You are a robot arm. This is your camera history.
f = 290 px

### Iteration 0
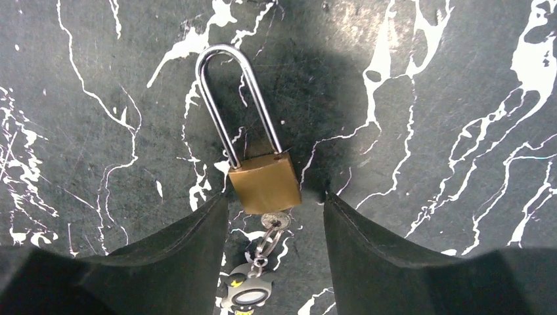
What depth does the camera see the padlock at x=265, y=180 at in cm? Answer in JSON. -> {"result_cm": 13.3}
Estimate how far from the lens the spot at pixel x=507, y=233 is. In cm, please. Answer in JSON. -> {"result_cm": 15.9}
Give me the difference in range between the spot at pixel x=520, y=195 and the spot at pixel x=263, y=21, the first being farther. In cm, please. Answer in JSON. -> {"result_cm": 3.5}

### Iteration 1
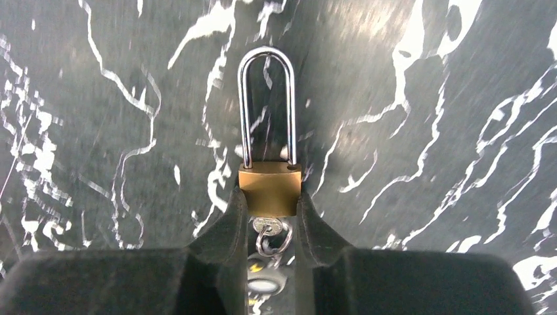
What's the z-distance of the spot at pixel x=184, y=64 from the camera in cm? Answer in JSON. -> {"result_cm": 12.1}
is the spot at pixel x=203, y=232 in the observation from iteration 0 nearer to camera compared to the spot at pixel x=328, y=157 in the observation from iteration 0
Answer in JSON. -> {"result": true}
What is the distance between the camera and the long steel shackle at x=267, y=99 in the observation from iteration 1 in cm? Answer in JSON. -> {"result_cm": 12.7}
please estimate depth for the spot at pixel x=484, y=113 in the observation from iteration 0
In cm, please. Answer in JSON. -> {"result_cm": 12.5}
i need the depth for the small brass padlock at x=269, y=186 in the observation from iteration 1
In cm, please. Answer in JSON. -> {"result_cm": 13.4}
